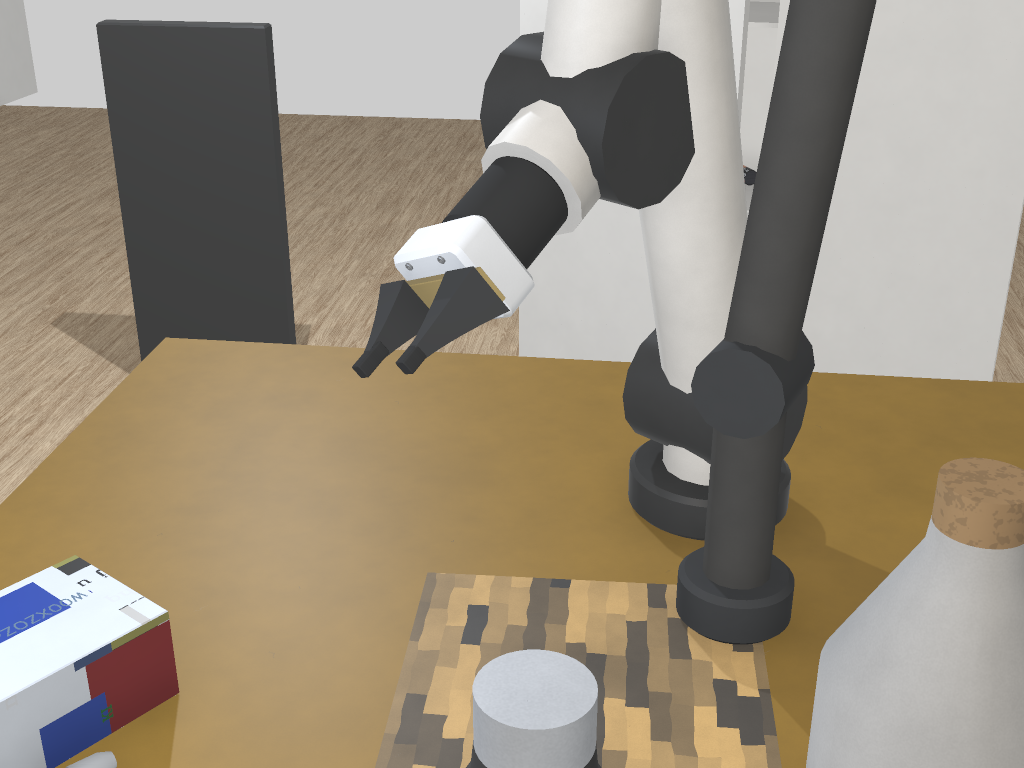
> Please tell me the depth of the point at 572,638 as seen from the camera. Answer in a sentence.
I'd say 83.4 cm.
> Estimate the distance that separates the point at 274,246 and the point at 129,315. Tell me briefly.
About 72.0 cm, straight-line.
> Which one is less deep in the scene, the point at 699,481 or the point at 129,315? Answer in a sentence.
The point at 699,481 is closer to the camera.
